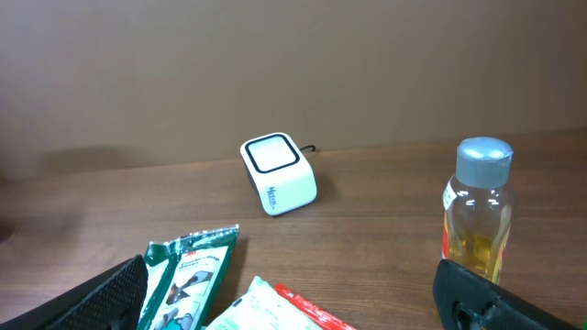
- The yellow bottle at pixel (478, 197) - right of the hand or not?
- Yep
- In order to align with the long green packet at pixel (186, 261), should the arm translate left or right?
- Left
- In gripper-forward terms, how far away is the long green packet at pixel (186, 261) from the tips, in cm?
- 20.4 cm
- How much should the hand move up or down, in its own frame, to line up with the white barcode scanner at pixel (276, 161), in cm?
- 11.7 cm down
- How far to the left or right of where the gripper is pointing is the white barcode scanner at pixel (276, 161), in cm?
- 2.4 cm to the left
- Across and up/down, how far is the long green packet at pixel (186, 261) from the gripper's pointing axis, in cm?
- 12.7 cm to the left / 18.4 cm down
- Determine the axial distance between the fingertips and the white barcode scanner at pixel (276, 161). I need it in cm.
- 34.9 cm
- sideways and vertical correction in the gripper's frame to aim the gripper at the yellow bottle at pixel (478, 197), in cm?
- 12.8 cm to the right / 3.3 cm down
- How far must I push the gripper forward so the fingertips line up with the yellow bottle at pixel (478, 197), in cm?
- 10.4 cm
